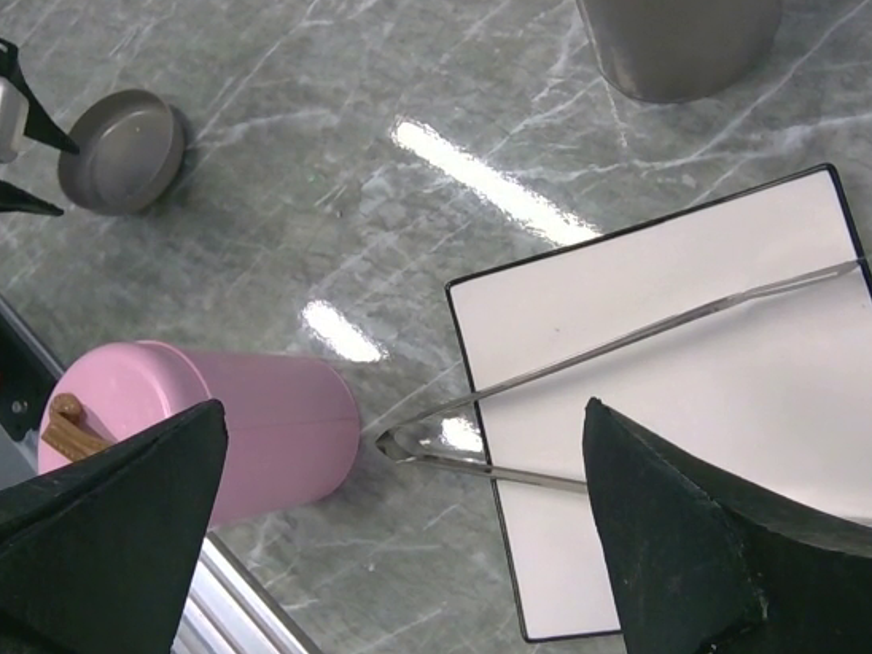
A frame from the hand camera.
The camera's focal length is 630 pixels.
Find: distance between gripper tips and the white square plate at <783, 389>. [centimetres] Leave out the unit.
25.4
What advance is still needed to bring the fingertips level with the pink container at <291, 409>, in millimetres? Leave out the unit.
120
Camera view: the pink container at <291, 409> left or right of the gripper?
left
